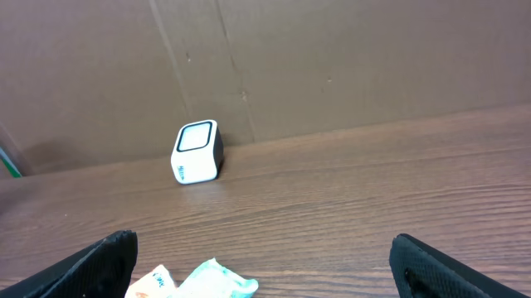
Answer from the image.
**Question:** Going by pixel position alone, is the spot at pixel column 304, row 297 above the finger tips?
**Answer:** No

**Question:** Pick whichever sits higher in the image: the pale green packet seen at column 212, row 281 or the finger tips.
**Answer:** The finger tips

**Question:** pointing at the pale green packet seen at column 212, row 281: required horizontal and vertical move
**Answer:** Left: 5.3 centimeters, then down: 17.4 centimeters

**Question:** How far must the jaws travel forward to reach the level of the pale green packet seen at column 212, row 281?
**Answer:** Approx. 12.5 centimeters

